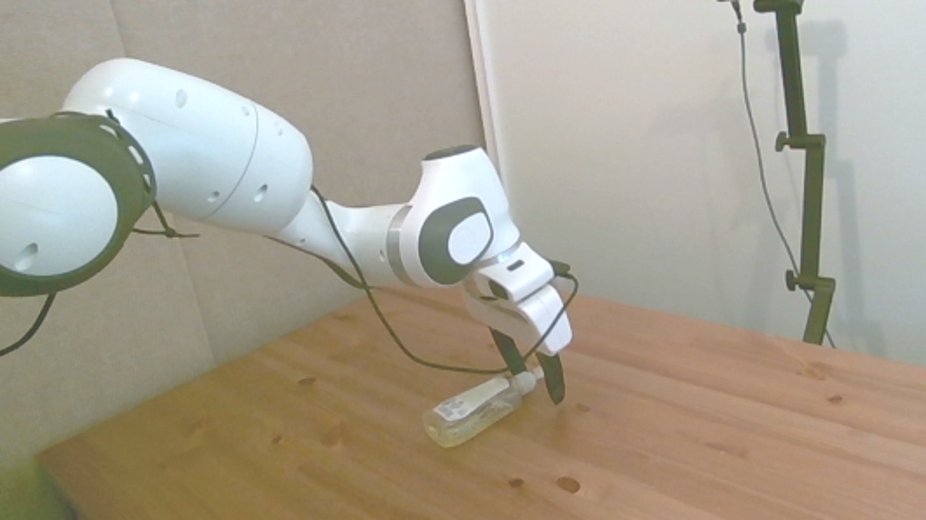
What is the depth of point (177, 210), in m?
0.531
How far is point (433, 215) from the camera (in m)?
0.719
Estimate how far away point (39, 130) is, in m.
0.397
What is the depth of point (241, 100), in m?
0.555
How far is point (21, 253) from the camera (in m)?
0.381
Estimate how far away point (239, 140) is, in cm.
53.0
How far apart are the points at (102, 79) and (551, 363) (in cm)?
56.8
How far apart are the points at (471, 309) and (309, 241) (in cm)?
28.6
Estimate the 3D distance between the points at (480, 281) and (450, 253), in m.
0.104
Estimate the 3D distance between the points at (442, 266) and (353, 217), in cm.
13.4
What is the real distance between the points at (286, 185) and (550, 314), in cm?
34.8
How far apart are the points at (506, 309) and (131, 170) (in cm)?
48.9
